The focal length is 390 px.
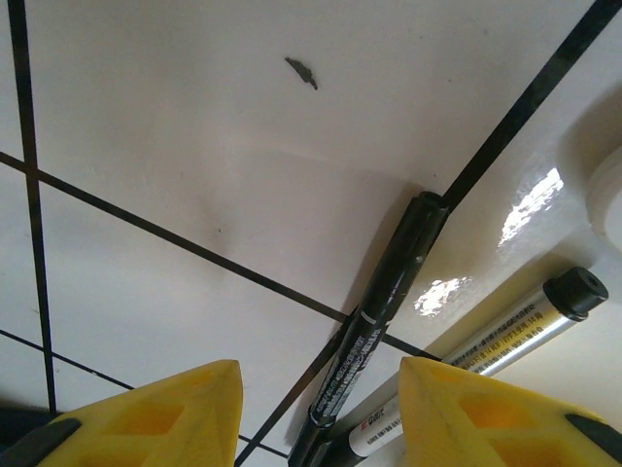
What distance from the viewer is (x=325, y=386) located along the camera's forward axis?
0.405 ft

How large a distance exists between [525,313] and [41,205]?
135 millimetres

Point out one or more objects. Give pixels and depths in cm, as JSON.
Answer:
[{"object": "silver-bodied marker", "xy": [505, 336], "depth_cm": 9.3}, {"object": "black marker", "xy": [389, 302], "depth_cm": 9.2}]

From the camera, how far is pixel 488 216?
8.3cm

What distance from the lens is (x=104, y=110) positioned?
89 millimetres

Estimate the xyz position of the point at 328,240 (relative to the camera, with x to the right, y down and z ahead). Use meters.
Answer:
(0.005, 0.001, 0.097)

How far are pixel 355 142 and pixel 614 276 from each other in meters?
0.065

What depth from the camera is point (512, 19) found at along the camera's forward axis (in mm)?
62

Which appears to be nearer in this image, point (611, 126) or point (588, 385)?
point (611, 126)

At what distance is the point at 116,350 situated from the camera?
0.502 ft

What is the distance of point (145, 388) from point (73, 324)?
95 mm

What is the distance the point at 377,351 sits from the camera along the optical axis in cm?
11.8

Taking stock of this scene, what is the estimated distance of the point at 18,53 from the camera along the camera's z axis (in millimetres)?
85

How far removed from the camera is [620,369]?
0.100 m

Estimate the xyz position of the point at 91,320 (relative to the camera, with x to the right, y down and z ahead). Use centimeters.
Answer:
(-8.3, 3.1, 14.4)

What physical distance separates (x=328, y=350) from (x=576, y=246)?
0.244 feet

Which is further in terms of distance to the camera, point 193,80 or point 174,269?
point 174,269

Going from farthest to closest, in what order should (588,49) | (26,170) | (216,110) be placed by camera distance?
(26,170) → (216,110) → (588,49)
